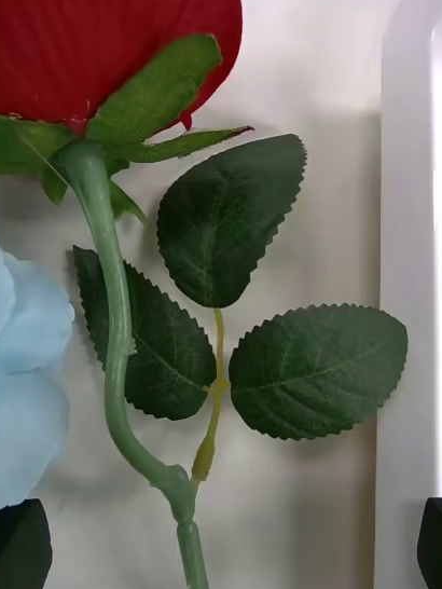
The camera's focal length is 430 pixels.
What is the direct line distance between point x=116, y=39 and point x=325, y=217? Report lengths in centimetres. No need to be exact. approximately 9 centimetres
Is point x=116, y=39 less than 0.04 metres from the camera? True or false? false
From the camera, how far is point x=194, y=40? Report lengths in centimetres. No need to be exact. approximately 8 centimetres
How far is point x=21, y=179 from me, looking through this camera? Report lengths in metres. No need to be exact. approximately 0.12 metres
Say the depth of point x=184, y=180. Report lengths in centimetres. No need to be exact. approximately 13 centimetres
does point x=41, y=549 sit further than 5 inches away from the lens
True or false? false
